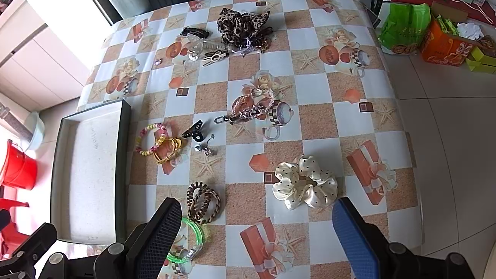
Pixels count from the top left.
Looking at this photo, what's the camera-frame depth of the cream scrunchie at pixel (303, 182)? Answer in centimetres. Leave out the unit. 32.3
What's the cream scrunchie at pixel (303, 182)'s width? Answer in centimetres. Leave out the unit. 6.7
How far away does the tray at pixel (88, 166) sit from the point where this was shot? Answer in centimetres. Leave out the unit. 40.6
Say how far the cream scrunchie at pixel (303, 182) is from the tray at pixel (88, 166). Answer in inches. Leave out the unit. 17.1
